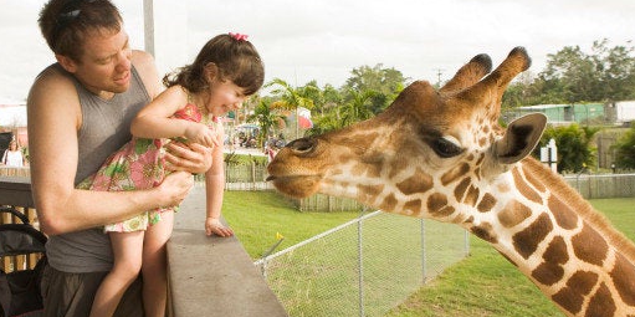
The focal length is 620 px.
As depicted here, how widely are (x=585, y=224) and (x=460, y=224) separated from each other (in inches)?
17.7

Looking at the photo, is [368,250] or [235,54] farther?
[368,250]

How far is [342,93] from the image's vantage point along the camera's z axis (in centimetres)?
3046

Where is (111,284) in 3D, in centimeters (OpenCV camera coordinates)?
(-63, 38, 189)

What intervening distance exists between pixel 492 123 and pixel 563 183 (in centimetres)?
45

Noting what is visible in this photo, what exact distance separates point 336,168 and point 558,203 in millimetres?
784

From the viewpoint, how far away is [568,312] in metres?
2.11

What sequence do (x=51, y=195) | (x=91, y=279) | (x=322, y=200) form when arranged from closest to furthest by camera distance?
(x=51, y=195) → (x=91, y=279) → (x=322, y=200)

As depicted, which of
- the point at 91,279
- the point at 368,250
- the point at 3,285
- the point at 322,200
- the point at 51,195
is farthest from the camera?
the point at 322,200

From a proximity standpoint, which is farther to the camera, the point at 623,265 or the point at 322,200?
the point at 322,200

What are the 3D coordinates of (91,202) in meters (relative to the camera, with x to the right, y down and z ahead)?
(-0.59, 0.11, 1.64)

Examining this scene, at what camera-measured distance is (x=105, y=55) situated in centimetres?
168

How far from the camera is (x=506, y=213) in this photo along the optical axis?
6.50 feet

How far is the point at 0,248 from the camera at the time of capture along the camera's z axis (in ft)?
7.95

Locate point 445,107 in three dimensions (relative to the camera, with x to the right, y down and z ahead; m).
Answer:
(0.39, -0.16, 1.91)

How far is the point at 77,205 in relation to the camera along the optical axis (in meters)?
1.60

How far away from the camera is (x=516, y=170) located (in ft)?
6.70

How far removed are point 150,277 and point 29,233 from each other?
75 centimetres

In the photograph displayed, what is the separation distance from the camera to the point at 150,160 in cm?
191

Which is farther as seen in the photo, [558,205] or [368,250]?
[368,250]

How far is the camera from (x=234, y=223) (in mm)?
15220

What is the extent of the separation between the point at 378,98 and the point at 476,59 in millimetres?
16119

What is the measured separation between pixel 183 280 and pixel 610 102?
45702 millimetres
